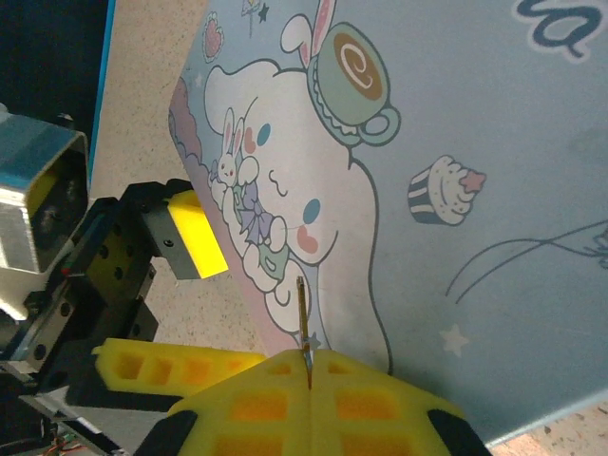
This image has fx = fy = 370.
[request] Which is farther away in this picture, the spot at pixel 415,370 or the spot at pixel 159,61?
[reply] The spot at pixel 159,61, by depth.
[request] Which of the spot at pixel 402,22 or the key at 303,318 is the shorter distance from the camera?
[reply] The closer one is the spot at pixel 402,22.
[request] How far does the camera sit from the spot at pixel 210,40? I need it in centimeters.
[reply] Around 14.8 centimeters.
